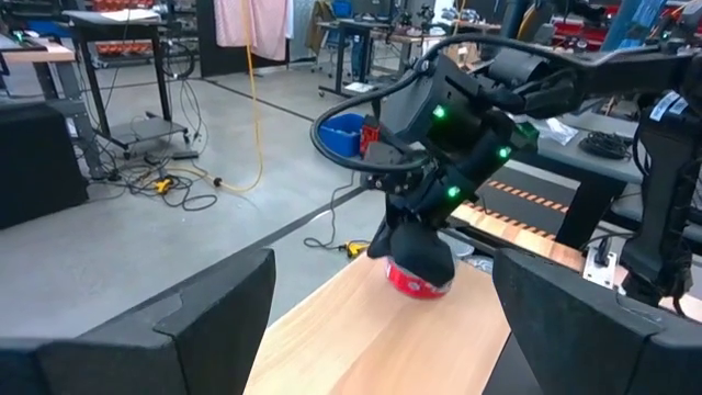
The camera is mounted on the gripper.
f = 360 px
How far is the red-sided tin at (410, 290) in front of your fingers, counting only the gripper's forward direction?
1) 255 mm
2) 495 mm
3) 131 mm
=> 1
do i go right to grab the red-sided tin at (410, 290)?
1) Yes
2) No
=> 1
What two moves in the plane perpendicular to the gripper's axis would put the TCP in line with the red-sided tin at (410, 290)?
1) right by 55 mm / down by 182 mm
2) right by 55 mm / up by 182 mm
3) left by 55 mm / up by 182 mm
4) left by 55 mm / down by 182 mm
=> 1
